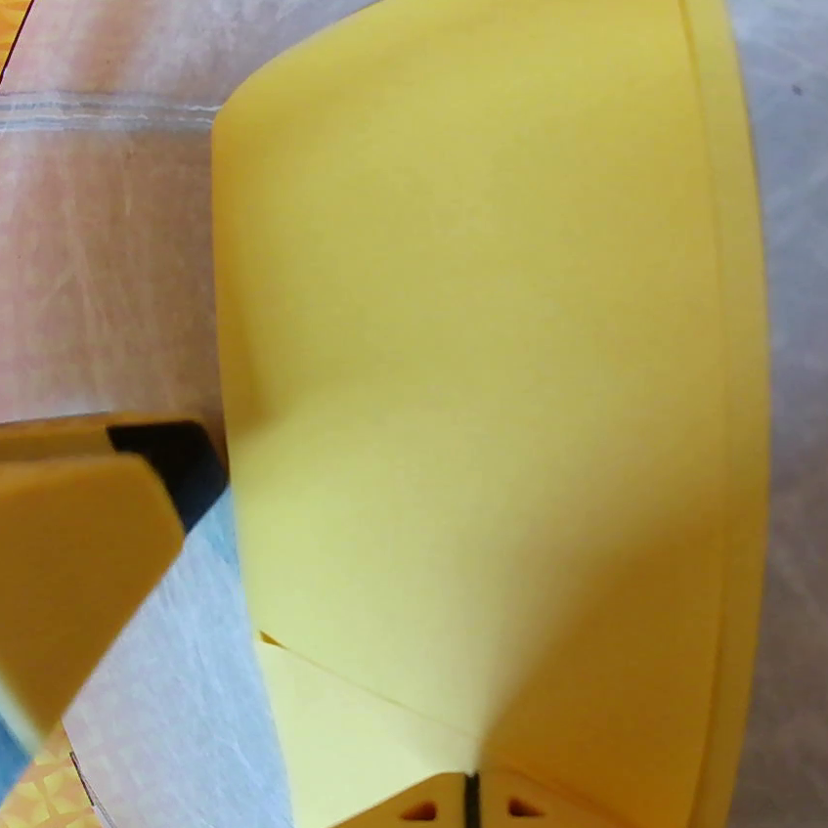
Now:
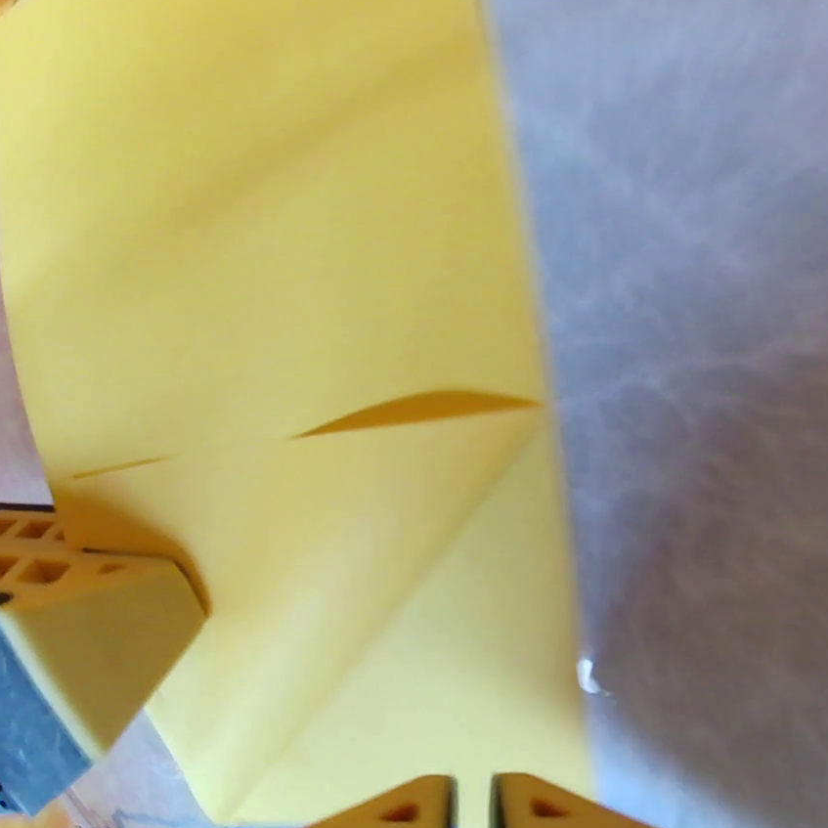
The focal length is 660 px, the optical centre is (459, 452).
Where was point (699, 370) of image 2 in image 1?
out of view
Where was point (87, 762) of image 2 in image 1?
moved
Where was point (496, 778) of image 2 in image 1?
on the gripper
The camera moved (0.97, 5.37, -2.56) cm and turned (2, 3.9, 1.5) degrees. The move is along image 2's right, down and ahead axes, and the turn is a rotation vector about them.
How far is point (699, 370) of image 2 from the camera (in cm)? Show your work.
Same point in image 1: out of view, so can't triangulate
Depth by eye ≈ 8.0 cm
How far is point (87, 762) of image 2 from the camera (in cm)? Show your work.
Same point in image 1: it moved, so can't triangulate
Depth by eye ≈ 9.6 cm
